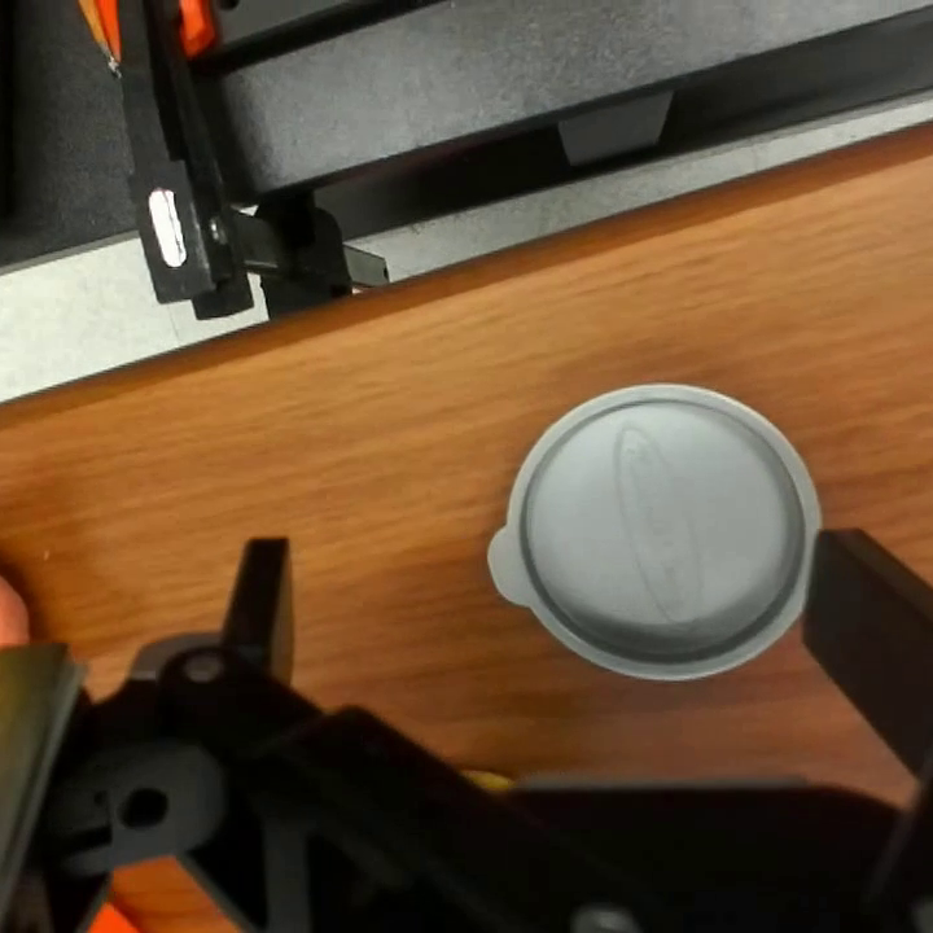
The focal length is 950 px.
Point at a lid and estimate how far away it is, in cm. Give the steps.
Pixel: (657, 535)
Edge pixels: (610, 667), (719, 394)
Size in the image = √((719 - 610)² + (667 - 394)²) = 294 px
Real size ≈ 6.5 cm
Depth = focal length × real size / size in the image = 950 × 6.5 / 294 = 21.0 cm
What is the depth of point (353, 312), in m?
0.223
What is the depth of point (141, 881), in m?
0.261
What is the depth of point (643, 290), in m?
0.203
